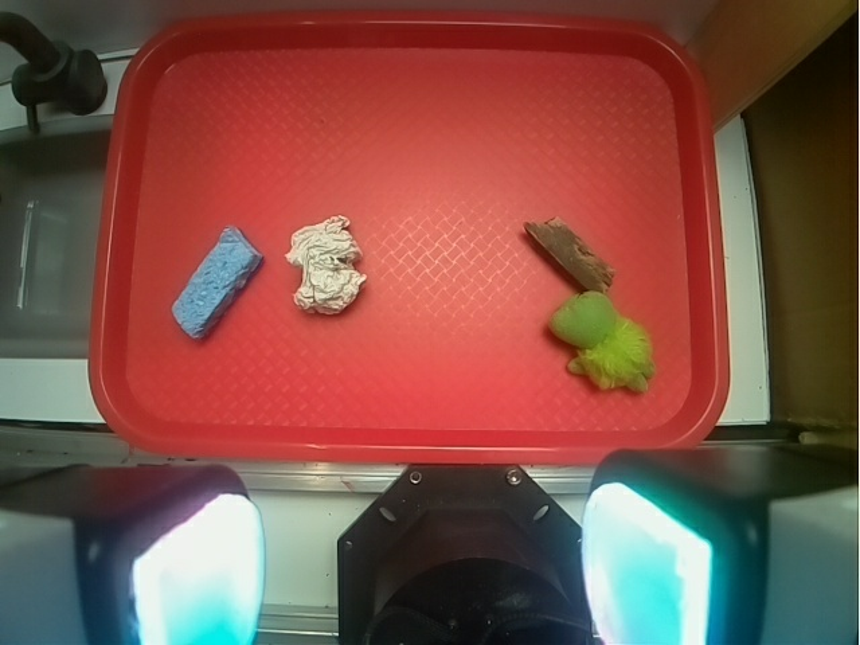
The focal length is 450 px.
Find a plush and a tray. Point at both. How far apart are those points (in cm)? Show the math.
Plush: pixel (605, 340), depth ≈ 27.5 cm
Tray: pixel (403, 415), depth ≈ 29.2 cm
Difference across the image ≈ 13.6 cm
Depth difference = 29.2 - 27.5 = 1.7 cm
Total distance = √(difference across the image² + depth difference²) = √(13.6² + 1.7²) = 13.7 cm
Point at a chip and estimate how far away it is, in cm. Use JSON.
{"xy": [570, 251], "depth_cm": 28.5}
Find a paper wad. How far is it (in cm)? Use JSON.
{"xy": [325, 266], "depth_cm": 28.1}
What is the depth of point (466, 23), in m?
0.304
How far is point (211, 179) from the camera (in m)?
0.311
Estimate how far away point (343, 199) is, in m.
0.306
